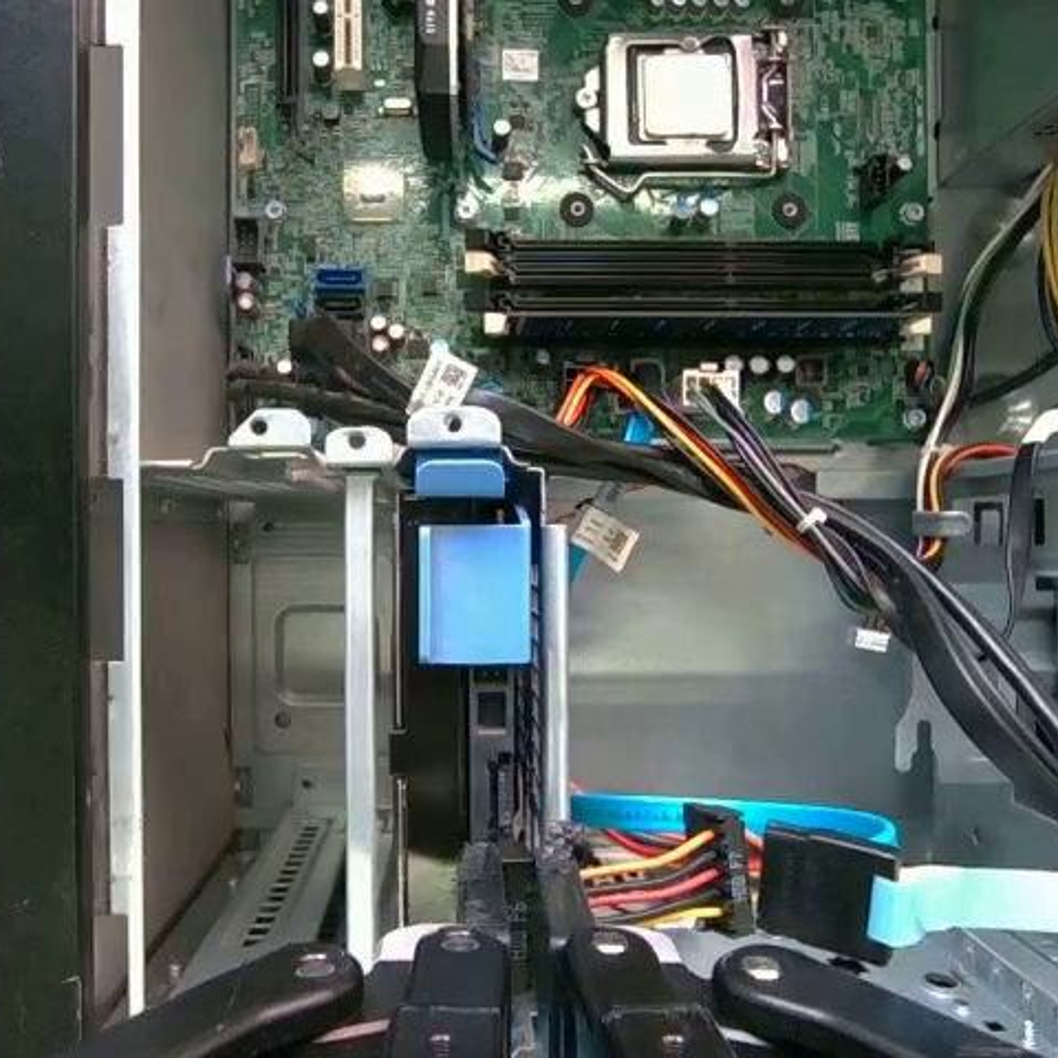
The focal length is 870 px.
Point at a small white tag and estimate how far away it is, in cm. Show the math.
Position in the image: (602, 534)
Edges: (578, 520), (630, 554)
Span in pixels = sqrt((630 - 578)**2 + (554 - 520)**2) = 62 px
Real span ~ 1.9 cm
Depth = focal length * real span / span in pixels = 870 * 1.9 / 62 = 26.7 cm
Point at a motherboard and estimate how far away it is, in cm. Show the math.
Position in the image: (671, 192)
Edges: (232, 222), (926, 222)
Span in pixels = 926 - 232 = 694 px
Real span ~ 24.3 cm
Depth = focal length * real span / span in pixels = 870 * 24.3 / 694 = 30.5 cm
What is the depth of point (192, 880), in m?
0.24
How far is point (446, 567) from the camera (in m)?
0.16
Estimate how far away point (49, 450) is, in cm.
14.5
